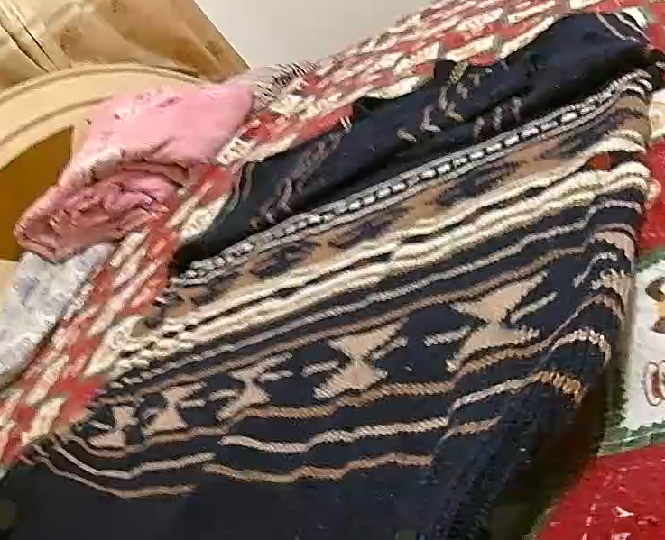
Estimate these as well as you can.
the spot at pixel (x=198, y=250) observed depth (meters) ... 0.56
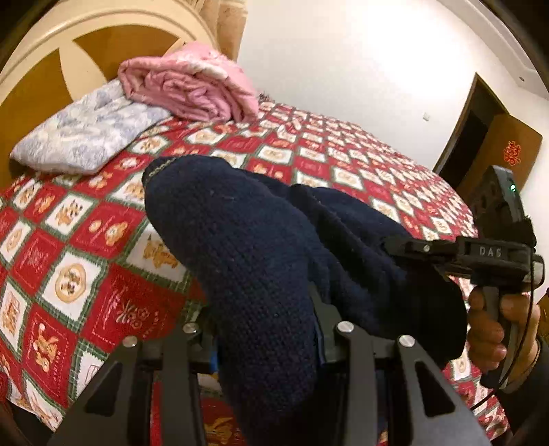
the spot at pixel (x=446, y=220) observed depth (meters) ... 0.56
